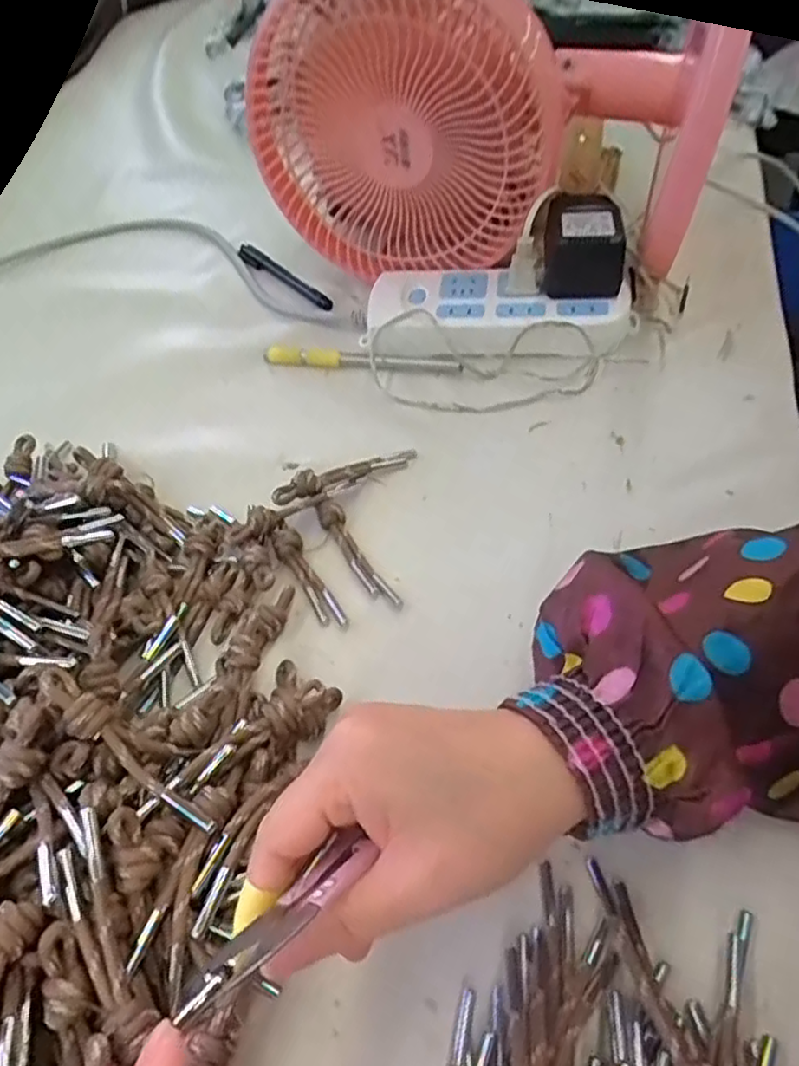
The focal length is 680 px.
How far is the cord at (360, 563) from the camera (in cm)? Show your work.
Edges: (325, 499), (397, 609)
Real size across the line of sight: about 7.4 cm
Size in pixels = sqrt((397 - 325)^2 + (609 - 499)^2) = 131 px
Distance from the camera = focal length * real size / size in pixels = 680 * 7.4 / 131 = 38.4 cm
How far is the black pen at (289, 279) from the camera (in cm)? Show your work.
Edges: (238, 249), (333, 306)
Real size across the line of sight: about 9.6 cm
Size in pixels = sqrt((333 - 238)^2 + (306 - 249)^2) = 111 px
Distance from the camera = focal length * real size / size in pixels = 680 * 9.6 / 111 = 58.8 cm
